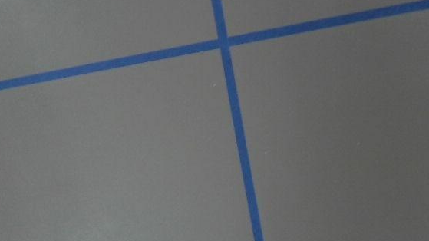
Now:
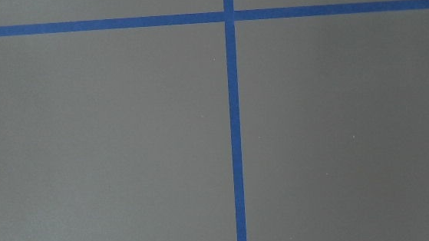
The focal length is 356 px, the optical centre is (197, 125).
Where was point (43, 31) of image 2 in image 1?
[55, 77]
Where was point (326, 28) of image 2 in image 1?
[319, 42]
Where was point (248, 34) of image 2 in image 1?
[244, 57]
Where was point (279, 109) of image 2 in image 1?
[282, 125]
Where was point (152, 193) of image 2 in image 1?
[171, 213]
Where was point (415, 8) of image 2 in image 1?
[408, 11]
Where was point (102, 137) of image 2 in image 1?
[120, 167]
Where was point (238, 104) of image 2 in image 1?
[242, 125]
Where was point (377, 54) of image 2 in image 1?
[373, 62]
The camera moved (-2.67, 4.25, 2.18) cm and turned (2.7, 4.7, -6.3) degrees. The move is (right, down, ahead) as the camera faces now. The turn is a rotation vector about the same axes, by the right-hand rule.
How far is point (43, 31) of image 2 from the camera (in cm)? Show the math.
Same point in image 1: (55, 77)
Lens distortion: small
With the camera's turn undone = (55, 77) rotated by (-2.7, -4.7, 6.3) degrees = (27, 75)
Disparity in y = 75 - 31 = 44 px
Pixels from centre = 75 - 125 = -50 px
Depth = (focal length · move down - pixels from centre · move ahead) / disparity = (356 · 4.25 - (-50) · 2.18) / 44 = (1513 - (-109)) / 44 = 1622 / 44 = 36.9 cm
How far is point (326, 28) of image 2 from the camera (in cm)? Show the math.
Same point in image 1: (319, 42)
Lens distortion: small
With the camera's turn undone = (319, 42) rotated by (-2.7, -4.7, 6.3) degrees = (293, 73)
Disparity in y = 73 - 28 = 45 px
Pixels from centre = 73 - 125 = -52 px
Depth = (focal length · move down - pixels from centre · move ahead) / disparity = (356 · 4.25 - (-52) · 2.18) / 45 = (1513 - (-113.36)) / 45 = 1626.36 / 45 = 36.1 cm
